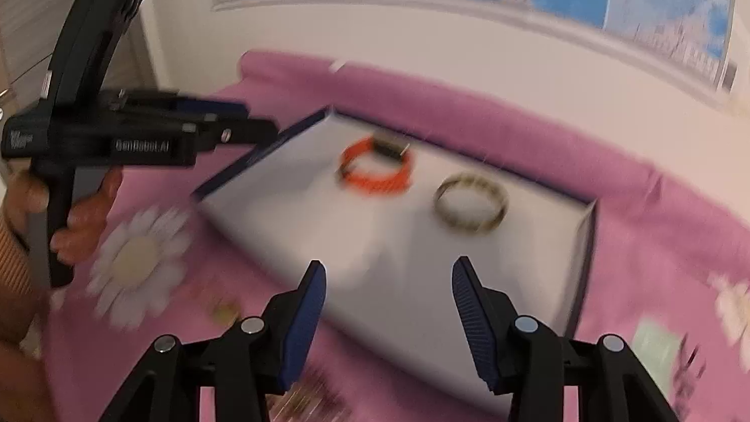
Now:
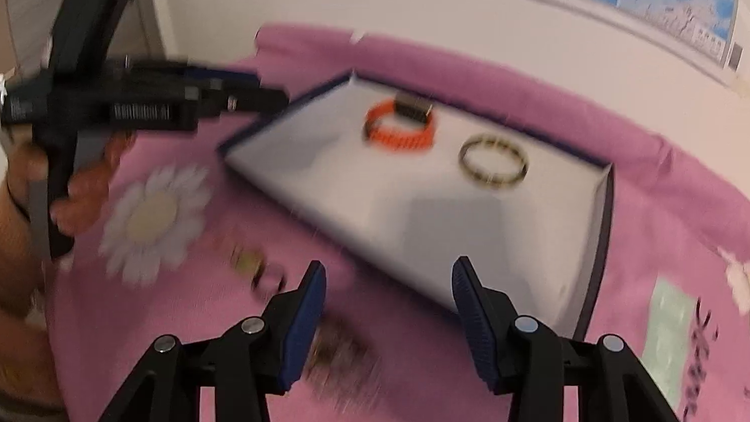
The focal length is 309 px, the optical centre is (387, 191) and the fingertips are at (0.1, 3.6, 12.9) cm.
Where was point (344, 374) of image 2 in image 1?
out of view
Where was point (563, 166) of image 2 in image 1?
[544, 204]
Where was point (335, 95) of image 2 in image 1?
[312, 133]
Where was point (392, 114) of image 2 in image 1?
[368, 153]
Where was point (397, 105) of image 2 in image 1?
[374, 143]
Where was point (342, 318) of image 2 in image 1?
[314, 375]
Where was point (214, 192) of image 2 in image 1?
[194, 238]
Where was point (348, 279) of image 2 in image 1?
[322, 338]
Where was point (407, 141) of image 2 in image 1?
[382, 184]
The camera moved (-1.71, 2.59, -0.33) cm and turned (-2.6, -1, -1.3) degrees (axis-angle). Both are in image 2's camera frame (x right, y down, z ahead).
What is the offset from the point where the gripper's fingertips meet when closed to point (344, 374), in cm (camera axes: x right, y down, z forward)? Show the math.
Match in image 1: out of view, so can't triangulate
Depth by eye ≈ 14.1 cm
Right of the camera ≈ -2.3 cm
Down from the camera ≈ 9.7 cm
Offset = (right, down, depth) - fingertips = (-2.3, 9.7, 14.1) - (0.1, 3.6, 12.9) = (-2.4, 6.1, 1.2) cm
Would closing now pinch that exact spot? no
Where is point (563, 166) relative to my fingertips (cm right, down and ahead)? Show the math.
Match in image 1: (544, 204)
Lens distortion: too large to triangulate
Depth by eye ≈ 24.4 cm
Right of the camera ≈ 15.7 cm
Down from the camera ≈ -2.3 cm
Offset = (right, down, depth) - fingertips = (15.7, -2.3, 24.4) - (0.1, 3.6, 12.9) = (15.6, -5.9, 11.5) cm
Would closing now pinch that exact spot? no
